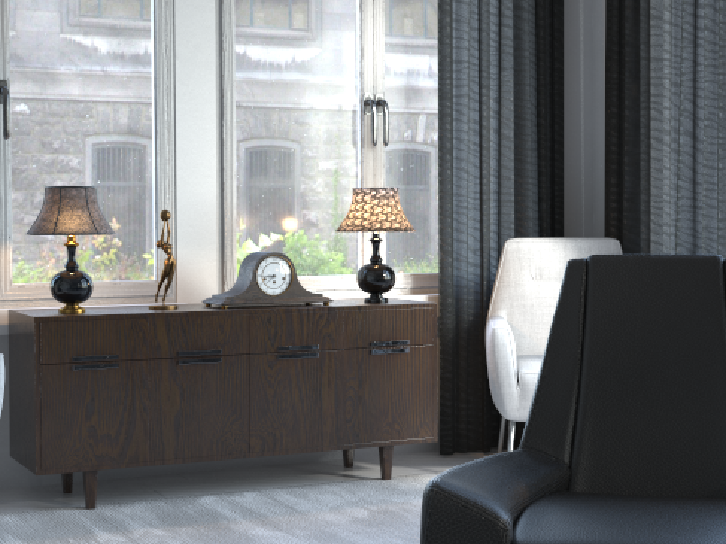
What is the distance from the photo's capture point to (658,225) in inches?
196

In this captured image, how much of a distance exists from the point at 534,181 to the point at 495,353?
93 cm

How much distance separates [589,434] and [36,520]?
190 centimetres

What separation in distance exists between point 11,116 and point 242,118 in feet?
2.75

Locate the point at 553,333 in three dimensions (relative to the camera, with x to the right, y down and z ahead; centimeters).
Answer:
(40, 13, 283)

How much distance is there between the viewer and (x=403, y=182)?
16.7ft

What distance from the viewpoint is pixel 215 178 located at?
4712 mm

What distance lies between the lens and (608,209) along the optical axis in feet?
16.9

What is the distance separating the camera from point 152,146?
15.2 feet

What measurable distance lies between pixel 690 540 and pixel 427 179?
9.96 ft

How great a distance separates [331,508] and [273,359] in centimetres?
52

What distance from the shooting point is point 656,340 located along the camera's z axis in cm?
279

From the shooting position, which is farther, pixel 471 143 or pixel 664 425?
pixel 471 143

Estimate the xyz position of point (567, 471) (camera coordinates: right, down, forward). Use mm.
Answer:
(413, 405, 2716)

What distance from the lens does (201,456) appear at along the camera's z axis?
13.8ft

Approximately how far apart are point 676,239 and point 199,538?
6.88 feet

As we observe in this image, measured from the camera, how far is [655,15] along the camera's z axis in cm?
494

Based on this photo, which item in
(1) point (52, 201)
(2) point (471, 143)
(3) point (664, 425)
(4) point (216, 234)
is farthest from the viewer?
(2) point (471, 143)

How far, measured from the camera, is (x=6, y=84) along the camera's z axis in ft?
14.3

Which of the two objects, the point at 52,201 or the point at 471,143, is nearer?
the point at 52,201

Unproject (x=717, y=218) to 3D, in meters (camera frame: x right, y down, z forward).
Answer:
(1.23, -0.19, 4.65)

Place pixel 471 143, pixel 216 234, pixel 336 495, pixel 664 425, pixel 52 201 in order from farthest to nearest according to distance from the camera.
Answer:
pixel 471 143, pixel 216 234, pixel 336 495, pixel 52 201, pixel 664 425

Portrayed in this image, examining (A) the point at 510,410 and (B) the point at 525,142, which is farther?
(B) the point at 525,142
